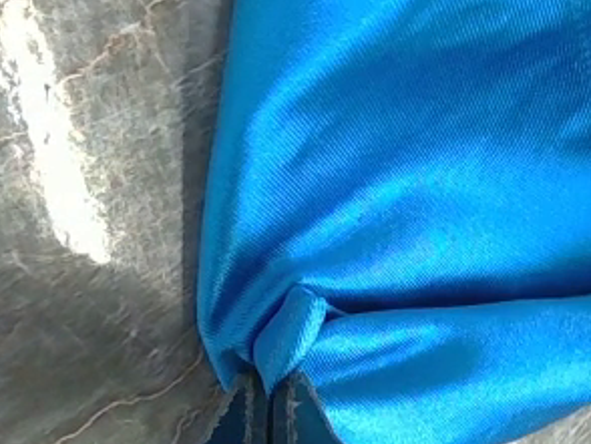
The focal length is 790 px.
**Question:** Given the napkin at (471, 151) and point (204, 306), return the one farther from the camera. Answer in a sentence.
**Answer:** The napkin at (471, 151) sits farther back.

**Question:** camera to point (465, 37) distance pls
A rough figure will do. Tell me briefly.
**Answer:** Close to 165 mm.

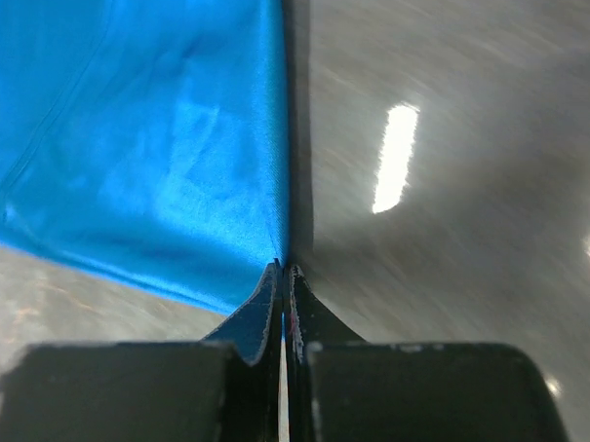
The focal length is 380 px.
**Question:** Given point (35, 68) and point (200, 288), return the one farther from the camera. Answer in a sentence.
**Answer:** Point (35, 68) sits farther back.

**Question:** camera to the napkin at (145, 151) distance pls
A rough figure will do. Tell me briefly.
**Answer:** Close to 181 mm.

